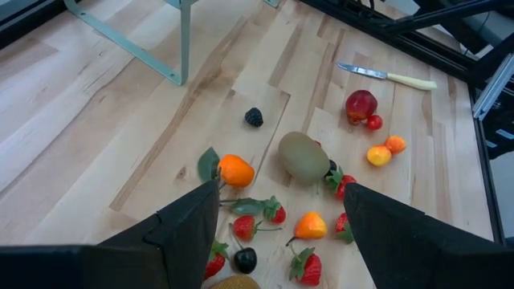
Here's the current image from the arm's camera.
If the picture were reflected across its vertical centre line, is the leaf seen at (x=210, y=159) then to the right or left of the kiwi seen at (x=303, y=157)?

right

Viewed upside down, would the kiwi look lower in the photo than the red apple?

no

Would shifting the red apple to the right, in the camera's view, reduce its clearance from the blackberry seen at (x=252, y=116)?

no

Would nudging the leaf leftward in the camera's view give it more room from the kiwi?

yes

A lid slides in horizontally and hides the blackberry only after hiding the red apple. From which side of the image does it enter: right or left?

right

